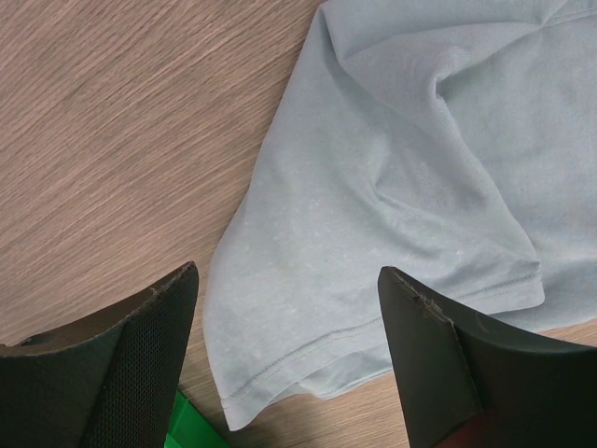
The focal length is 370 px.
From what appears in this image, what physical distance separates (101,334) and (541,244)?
272mm

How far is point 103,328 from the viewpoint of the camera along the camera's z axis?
84 mm

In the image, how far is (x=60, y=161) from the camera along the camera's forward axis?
0.842 feet

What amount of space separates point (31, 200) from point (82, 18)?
0.137 m

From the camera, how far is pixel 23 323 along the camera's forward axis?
0.322 meters

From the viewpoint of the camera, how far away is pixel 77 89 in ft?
0.770

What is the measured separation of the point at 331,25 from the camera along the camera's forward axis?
20.6cm

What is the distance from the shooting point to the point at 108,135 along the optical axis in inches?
9.67

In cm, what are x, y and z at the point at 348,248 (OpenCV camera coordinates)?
(3.4, 1.6, 25.8)

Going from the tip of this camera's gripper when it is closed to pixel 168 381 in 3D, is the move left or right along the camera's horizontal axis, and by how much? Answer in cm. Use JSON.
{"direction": "left", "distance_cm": 3.7}

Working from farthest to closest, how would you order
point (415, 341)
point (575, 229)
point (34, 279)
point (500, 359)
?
point (34, 279) → point (575, 229) → point (415, 341) → point (500, 359)

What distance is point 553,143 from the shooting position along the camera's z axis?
0.223 m

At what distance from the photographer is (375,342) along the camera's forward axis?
11.49 inches

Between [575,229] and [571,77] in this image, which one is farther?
[575,229]

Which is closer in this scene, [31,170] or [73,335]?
[73,335]

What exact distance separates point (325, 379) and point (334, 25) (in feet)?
0.815

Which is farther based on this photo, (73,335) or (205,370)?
(205,370)

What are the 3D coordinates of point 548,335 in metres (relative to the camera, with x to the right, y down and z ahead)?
(0.194, 0.085, 0.282)

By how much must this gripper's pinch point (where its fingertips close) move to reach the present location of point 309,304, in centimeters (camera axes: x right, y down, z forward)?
(1.0, 3.9, 11.7)

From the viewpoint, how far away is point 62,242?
284 mm

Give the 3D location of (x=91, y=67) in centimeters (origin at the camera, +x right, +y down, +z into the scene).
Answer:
(-13.1, -10.0, 22.9)

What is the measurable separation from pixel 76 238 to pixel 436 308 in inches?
10.96

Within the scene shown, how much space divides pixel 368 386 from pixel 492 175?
20.3cm

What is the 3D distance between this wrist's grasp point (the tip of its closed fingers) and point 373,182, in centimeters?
11.8

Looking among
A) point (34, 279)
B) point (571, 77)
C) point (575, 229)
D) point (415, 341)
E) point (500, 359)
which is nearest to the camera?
point (500, 359)

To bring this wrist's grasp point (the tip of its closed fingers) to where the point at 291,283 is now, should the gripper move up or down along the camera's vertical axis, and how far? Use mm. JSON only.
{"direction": "down", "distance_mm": 22}

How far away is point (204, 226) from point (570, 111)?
0.807ft
